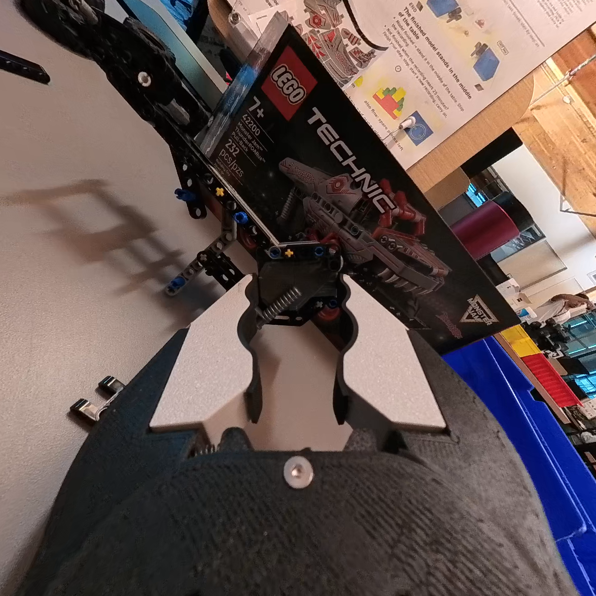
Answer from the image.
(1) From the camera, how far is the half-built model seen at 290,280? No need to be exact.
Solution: About 14 cm.
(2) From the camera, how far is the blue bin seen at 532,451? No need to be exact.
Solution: About 18 cm.
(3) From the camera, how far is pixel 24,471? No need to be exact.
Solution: About 8 cm.
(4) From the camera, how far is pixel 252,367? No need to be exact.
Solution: About 8 cm.
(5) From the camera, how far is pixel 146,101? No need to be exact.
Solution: About 11 cm.
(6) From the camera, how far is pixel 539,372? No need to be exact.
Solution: About 148 cm.
